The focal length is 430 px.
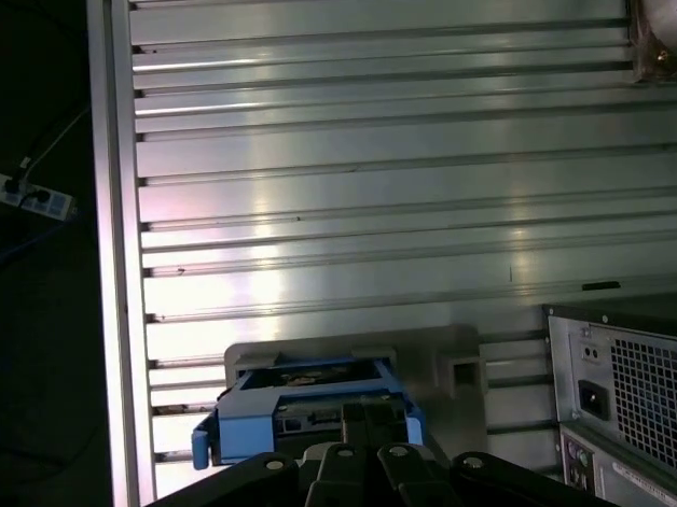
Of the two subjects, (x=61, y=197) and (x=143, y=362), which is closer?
(x=143, y=362)

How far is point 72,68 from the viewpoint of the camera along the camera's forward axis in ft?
3.986

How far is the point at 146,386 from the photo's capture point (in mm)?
362

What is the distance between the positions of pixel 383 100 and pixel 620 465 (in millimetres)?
332

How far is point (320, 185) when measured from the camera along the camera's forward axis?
376 mm

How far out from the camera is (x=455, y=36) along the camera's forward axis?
38.5 cm

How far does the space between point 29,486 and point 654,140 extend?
1.552 m

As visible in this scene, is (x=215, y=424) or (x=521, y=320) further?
(x=521, y=320)

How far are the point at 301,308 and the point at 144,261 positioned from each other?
0.466 ft

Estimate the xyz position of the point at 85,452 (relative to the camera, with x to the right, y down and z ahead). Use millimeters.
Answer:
(-699, 552, 1158)

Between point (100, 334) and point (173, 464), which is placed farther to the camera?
point (100, 334)

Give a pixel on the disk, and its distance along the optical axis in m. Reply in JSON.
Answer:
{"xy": [308, 409], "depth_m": 0.222}

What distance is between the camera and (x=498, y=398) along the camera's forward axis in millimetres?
369

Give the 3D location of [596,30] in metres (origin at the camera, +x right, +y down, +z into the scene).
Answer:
(0.235, -0.203, 0.389)

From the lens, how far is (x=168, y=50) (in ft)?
1.250

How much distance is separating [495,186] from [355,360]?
0.196 meters

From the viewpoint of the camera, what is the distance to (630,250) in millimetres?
379

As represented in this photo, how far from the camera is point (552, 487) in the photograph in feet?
0.336
